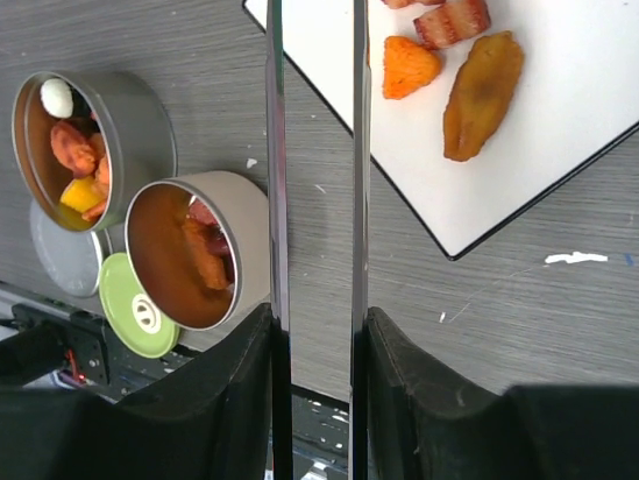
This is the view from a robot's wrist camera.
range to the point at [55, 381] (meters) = 0.643
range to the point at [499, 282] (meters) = 0.282
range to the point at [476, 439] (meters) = 0.041
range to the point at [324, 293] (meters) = 0.356
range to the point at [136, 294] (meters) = 0.469
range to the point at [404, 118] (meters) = 0.274
